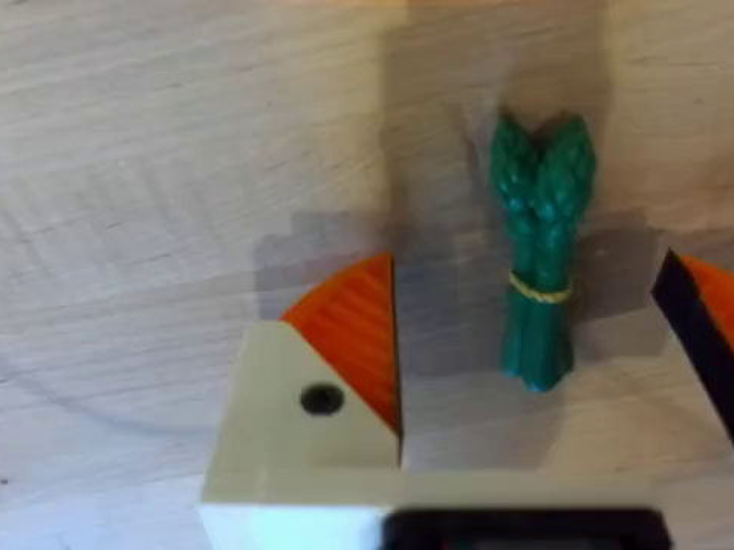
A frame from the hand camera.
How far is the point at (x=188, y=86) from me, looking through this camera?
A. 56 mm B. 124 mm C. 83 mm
B.
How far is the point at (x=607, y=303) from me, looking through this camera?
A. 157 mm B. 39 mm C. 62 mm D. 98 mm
A.
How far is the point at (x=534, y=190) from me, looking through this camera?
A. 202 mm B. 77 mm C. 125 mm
C.
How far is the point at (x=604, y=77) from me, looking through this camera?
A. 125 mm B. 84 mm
A.
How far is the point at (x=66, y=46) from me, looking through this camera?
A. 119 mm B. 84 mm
A.
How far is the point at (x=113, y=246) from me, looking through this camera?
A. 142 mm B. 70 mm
A.
